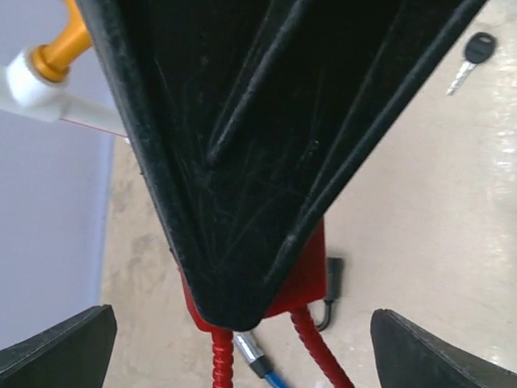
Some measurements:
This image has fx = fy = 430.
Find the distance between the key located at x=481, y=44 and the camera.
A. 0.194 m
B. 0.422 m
B.

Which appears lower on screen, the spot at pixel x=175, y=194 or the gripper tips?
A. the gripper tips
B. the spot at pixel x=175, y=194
A.

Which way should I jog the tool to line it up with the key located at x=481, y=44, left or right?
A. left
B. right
B.

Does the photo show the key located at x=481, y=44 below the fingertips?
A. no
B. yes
A.

